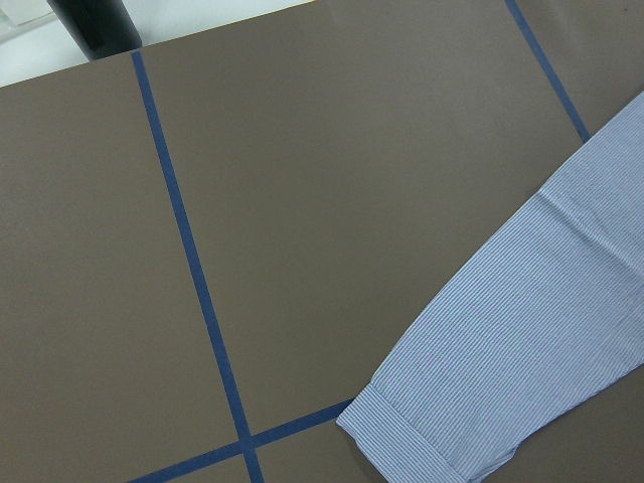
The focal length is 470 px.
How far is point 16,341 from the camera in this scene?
400 mm

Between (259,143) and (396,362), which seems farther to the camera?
(259,143)

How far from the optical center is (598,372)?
1.326 feet

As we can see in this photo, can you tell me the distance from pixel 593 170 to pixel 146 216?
43.0 cm

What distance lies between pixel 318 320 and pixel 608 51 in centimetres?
41.9

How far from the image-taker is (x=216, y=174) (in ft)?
1.463

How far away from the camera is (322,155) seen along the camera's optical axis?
1.489 feet

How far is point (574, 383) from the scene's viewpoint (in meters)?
0.400

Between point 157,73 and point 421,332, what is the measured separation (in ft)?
1.186

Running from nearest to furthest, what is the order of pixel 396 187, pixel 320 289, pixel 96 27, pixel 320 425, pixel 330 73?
pixel 320 425 → pixel 320 289 → pixel 396 187 → pixel 330 73 → pixel 96 27

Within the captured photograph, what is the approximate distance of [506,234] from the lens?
43.7 centimetres

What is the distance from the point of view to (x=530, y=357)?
408 mm

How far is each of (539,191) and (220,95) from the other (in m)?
0.326

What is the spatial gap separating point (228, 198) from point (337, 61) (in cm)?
18.3

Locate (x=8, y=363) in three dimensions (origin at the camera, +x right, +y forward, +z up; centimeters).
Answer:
(-26.6, 39.5, -10.2)

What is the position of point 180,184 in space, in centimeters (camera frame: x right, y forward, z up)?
(-13.4, 44.2, 5.6)

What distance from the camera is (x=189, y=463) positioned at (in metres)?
0.378

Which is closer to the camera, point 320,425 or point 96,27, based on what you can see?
point 320,425

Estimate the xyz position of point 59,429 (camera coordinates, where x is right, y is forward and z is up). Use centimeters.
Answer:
(-21.5, 38.2, -15.2)

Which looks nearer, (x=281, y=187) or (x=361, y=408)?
(x=361, y=408)

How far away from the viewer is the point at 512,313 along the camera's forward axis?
0.415 metres

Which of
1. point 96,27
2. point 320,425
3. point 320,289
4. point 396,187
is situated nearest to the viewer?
point 320,425

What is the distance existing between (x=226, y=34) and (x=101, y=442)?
1.322 ft
